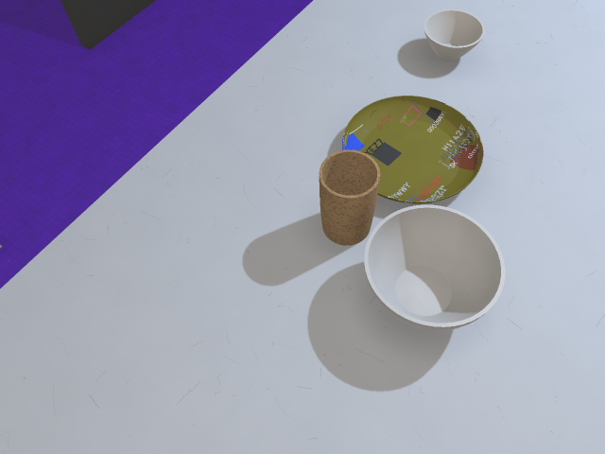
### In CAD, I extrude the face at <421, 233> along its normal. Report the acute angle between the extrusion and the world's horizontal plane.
Around 29 deg

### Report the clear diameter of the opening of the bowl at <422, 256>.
Around 12 cm

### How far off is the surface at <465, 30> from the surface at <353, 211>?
Around 38 cm

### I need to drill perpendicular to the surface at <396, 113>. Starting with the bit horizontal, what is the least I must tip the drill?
Around 61 deg

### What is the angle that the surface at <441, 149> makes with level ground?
Around 0 deg

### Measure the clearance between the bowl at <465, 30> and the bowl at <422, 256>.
Around 27 cm

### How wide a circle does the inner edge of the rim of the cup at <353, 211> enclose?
Around 5 cm

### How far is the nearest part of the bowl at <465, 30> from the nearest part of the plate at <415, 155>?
Around 8 cm

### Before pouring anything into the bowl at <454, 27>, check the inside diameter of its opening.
Around 7 cm

